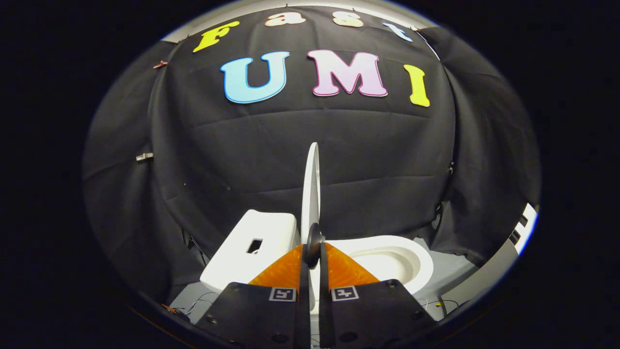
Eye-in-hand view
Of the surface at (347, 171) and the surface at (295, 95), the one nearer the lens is the surface at (295, 95).
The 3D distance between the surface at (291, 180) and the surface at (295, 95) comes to 429 mm.
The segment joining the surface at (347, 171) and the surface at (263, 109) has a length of 490 mm.
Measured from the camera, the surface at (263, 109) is 585 mm away.
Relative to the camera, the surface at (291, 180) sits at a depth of 700 mm.
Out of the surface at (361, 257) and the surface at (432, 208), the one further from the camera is the surface at (432, 208).
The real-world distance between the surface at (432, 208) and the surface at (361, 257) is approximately 766 mm.
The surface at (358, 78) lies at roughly 571 mm from the camera.
